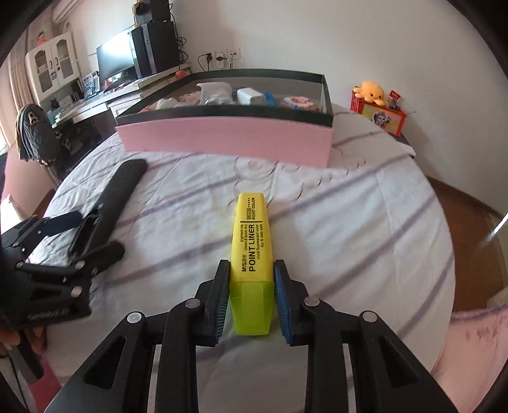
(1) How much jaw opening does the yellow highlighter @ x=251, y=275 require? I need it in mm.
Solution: 24 mm
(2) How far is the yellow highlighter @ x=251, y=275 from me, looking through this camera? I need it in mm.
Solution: 105 mm
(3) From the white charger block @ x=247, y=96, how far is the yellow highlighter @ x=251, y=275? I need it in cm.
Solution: 22.6 cm
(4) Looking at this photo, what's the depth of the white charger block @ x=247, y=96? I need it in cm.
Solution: 22.4 cm
